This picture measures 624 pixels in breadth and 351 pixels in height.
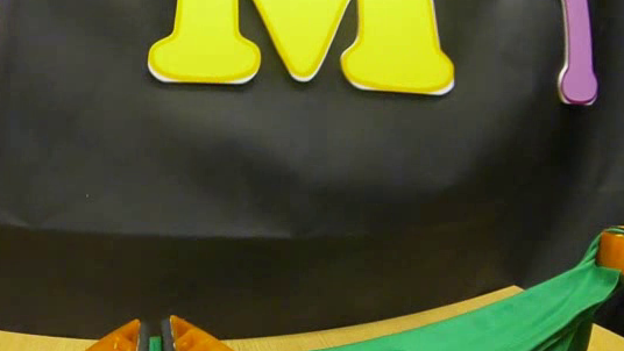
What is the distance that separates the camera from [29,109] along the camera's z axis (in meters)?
0.244

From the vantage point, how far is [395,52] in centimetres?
37.0

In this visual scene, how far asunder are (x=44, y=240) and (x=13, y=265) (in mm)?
54

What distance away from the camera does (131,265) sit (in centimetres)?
32.0

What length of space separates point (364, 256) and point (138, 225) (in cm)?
25.5

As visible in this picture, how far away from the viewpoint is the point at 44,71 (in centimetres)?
24.3

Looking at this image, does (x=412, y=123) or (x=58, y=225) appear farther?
(x=412, y=123)

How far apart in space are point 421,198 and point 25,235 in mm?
419

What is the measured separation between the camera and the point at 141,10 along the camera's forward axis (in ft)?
0.875

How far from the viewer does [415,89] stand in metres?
0.385

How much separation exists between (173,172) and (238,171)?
0.060 meters

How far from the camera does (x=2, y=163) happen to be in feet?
0.795

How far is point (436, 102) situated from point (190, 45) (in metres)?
0.274

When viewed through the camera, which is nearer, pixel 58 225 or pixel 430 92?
pixel 58 225

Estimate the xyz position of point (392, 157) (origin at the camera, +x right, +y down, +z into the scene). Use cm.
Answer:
(8.7, -1.9, 39.2)

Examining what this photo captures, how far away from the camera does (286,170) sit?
1.143 ft

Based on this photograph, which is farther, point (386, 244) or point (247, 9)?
point (386, 244)

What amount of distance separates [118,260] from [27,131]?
0.166m

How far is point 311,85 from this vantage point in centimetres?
34.3

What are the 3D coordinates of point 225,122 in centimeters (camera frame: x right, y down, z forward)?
(-7.5, -5.2, 31.6)

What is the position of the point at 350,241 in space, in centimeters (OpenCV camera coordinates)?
(4.7, 8.1, 41.1)
